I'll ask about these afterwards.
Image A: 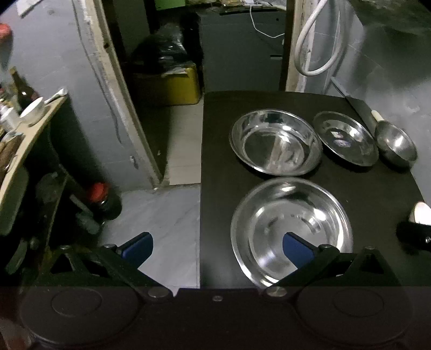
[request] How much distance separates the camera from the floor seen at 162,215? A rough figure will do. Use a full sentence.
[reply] Measured from the camera, the floor seen at 162,215 is 1.11 meters away.
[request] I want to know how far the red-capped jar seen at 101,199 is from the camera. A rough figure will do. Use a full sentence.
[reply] The z-distance from the camera to the red-capped jar seen at 101,199 is 0.97 meters.
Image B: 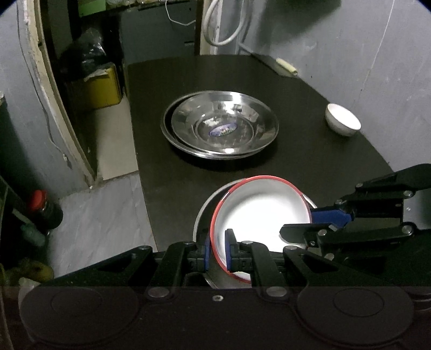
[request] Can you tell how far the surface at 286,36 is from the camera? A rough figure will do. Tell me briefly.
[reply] The surface at 286,36 is at a depth of 0.48 meters.
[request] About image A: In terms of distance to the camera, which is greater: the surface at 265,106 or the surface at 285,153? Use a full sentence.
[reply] Comparing how far the surface at 265,106 and the surface at 285,153 are from the camera, the farther is the surface at 265,106.
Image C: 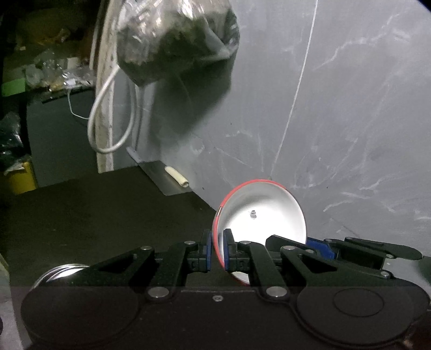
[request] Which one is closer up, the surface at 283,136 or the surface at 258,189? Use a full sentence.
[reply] Of the two, the surface at 283,136 and the surface at 258,189, the one nearest the camera is the surface at 258,189.
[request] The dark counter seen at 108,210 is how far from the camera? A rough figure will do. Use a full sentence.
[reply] The estimated depth of the dark counter seen at 108,210 from the camera is 0.38 meters.
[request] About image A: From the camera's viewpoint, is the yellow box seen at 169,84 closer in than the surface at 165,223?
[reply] no
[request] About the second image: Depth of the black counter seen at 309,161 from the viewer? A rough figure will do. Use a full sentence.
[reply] The distance between the lens and the black counter seen at 309,161 is 0.30 meters.
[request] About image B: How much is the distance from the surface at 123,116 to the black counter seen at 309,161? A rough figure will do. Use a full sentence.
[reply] The black counter seen at 309,161 lies at a distance from the surface at 123,116 of about 1.54 meters.
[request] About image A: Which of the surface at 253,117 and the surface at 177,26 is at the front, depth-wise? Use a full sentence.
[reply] The nearer to the camera, of the surface at 253,117 and the surface at 177,26, is the surface at 253,117.
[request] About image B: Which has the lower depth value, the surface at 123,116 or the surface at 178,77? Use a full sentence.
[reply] Comparing the surface at 123,116 and the surface at 178,77, the smaller distance from the camera belongs to the surface at 178,77.
